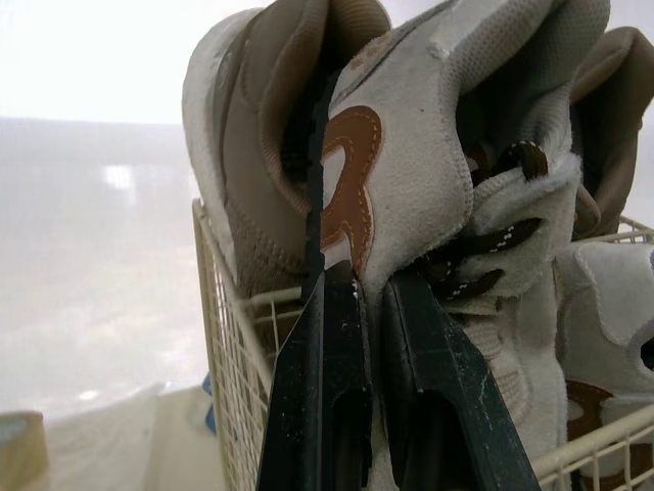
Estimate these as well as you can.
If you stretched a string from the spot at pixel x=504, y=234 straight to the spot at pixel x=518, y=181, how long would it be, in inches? roughly 0.4 inches
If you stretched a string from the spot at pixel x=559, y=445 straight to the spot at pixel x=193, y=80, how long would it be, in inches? roughly 7.2 inches
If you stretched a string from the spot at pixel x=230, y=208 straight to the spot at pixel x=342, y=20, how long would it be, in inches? roughly 3.0 inches
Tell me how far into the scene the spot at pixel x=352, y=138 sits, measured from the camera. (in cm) roughly 9.7 centimetres
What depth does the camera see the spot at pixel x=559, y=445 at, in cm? roughly 10.5 centimetres
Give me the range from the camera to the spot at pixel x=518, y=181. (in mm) roughly 82 millimetres
